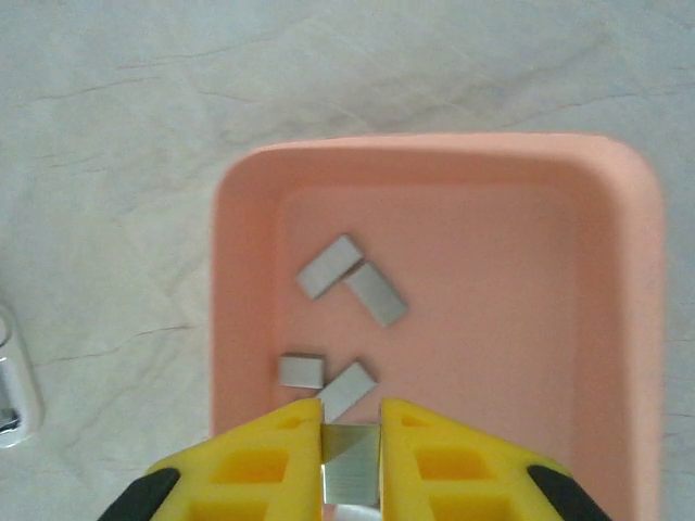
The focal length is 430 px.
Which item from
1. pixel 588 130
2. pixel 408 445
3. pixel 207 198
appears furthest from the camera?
pixel 207 198

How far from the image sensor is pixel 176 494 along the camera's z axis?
57mm

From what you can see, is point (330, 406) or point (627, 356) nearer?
point (627, 356)

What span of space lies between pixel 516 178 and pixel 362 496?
0.382ft

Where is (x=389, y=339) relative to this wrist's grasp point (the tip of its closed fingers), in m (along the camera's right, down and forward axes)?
(0.017, -0.004, 0.076)

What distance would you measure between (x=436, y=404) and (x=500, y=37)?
0.144m

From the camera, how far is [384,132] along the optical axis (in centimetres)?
17.0

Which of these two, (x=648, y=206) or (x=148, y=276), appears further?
(x=148, y=276)

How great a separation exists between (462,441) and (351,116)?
0.135 m

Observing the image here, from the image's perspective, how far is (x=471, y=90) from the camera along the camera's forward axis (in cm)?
16.4

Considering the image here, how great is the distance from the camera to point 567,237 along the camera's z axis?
156 millimetres

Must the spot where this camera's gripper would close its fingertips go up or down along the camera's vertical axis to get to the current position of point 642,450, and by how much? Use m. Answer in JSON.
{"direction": "down", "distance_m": 0.018}

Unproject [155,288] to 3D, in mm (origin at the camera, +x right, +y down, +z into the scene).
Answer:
(-82, 12, 188)

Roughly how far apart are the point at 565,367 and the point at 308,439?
0.124 meters

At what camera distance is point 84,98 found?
192mm

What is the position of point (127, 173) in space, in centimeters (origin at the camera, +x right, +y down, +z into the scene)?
(-9.6, -4.0, 18.9)

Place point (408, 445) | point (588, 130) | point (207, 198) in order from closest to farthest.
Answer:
point (408, 445) < point (588, 130) < point (207, 198)

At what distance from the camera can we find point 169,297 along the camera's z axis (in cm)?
18.7

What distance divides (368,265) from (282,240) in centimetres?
3.7

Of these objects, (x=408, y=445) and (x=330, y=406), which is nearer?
(x=408, y=445)

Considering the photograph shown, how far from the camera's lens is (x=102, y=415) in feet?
0.635

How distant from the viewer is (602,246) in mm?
137

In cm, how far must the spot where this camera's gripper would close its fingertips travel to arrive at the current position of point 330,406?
8.0

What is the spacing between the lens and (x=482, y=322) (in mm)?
163

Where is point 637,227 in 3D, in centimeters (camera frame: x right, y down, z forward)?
(8.3, -1.0, 11.8)

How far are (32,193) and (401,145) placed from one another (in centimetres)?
17.6

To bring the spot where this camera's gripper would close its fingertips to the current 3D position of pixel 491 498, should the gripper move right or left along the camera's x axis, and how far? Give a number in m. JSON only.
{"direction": "right", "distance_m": 0.019}
